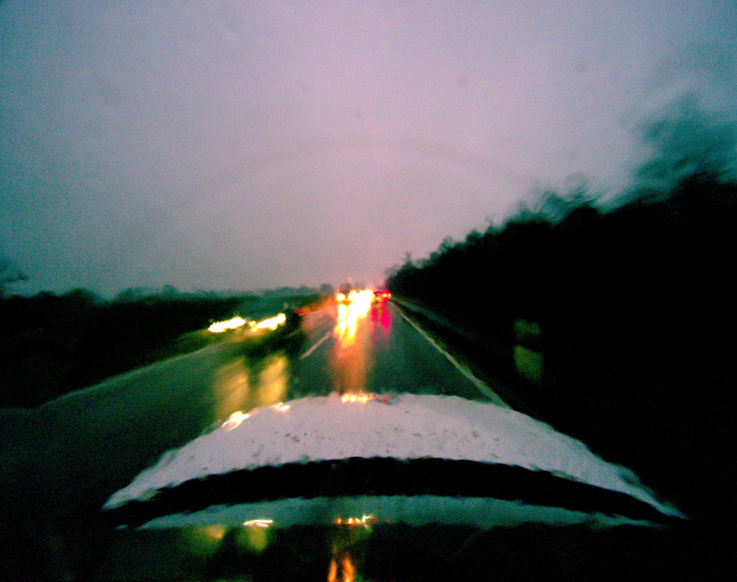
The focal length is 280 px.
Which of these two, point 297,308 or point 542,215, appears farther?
point 542,215

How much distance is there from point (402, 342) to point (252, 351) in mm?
4732

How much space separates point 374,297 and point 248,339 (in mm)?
16574

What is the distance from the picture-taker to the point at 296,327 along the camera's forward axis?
9.78m

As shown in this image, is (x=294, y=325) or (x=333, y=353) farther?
(x=294, y=325)

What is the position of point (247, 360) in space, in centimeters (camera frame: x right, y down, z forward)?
(-397, 221, 868)

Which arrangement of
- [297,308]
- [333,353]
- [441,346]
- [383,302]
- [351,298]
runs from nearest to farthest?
[333,353]
[441,346]
[297,308]
[383,302]
[351,298]

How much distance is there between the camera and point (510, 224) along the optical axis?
15216 mm

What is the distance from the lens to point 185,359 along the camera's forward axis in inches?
289

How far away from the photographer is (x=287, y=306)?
36.5ft

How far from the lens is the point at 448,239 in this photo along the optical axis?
3300 cm

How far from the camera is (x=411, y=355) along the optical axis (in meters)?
6.48

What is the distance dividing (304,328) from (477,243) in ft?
60.0

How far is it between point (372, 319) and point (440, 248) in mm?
18012

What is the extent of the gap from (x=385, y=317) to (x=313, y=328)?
1388cm

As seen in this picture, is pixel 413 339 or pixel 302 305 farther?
pixel 302 305

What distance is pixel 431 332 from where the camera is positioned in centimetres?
999

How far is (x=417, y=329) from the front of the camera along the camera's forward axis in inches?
435

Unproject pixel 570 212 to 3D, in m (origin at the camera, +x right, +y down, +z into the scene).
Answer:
(8.12, -3.12, 11.36)

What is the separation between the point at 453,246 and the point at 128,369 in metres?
30.0

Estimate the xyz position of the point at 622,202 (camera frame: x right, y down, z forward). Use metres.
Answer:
(9.11, -3.13, 10.08)

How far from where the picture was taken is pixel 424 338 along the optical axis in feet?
29.7

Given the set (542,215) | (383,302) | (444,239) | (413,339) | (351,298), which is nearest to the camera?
(413,339)
